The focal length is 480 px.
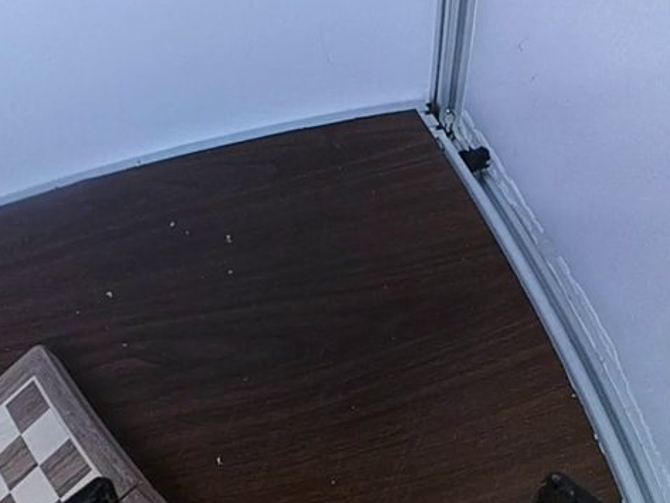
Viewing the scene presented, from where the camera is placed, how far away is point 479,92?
1.599 feet

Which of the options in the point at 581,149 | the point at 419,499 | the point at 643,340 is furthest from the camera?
the point at 581,149

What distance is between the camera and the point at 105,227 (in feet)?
1.377

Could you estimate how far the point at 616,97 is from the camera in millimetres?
282

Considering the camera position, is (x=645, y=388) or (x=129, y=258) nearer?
(x=645, y=388)

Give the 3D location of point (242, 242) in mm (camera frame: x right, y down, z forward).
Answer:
(-77, -7, 401)

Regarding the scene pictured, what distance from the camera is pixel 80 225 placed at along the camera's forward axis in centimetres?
42.3

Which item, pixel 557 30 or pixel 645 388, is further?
pixel 557 30

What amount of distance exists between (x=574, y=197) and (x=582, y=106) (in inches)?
3.04

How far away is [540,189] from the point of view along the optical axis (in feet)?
1.365

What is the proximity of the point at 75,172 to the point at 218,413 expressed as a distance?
0.344 metres

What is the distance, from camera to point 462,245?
1.282 feet

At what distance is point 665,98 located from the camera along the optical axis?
9.33 inches

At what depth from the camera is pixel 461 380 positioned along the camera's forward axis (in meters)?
0.316

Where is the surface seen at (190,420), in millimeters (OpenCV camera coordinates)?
(-98, 115, 304)

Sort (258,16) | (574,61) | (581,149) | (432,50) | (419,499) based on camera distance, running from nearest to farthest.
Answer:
(419,499)
(574,61)
(581,149)
(258,16)
(432,50)

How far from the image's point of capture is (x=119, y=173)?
0.467 metres

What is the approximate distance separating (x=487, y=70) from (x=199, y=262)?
0.340 m

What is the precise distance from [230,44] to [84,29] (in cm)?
14.5

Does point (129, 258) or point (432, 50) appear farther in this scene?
point (432, 50)

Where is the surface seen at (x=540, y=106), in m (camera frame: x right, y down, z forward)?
(0.180, -0.126, 0.383)

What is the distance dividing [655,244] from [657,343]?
6.9 cm

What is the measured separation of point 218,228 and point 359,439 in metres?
0.218
